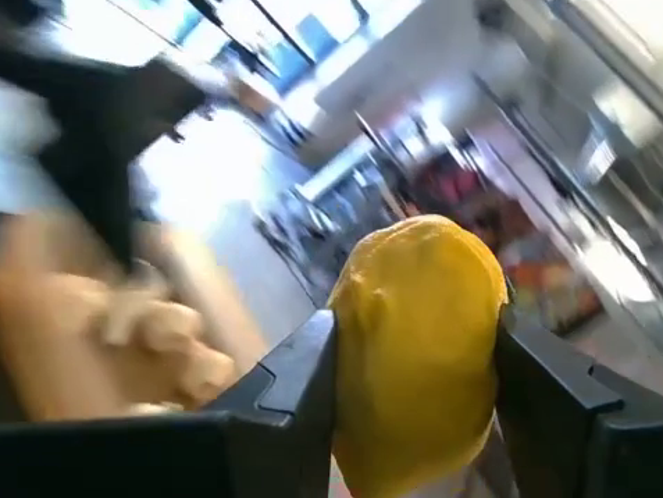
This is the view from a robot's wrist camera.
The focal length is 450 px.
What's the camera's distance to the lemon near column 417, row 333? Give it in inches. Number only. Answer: 3.6
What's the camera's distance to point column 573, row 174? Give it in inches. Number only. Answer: 173.7
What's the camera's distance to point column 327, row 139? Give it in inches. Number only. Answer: 201.9
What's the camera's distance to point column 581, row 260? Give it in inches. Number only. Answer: 164.0
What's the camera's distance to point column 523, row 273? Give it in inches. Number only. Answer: 166.7
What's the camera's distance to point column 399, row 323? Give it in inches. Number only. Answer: 3.6
